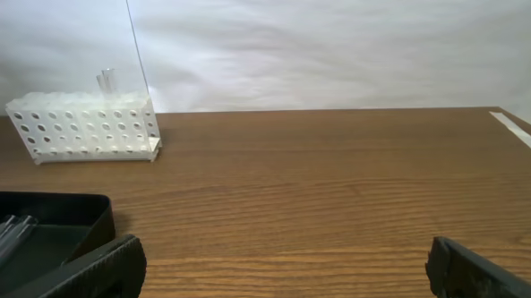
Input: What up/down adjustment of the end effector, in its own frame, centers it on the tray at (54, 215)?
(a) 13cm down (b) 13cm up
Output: a
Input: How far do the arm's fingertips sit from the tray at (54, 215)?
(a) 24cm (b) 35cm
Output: b
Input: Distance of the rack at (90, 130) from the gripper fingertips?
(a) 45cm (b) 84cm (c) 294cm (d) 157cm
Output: a
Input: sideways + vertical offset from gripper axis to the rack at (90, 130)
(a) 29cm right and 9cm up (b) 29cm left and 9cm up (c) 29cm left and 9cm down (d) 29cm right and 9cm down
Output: c
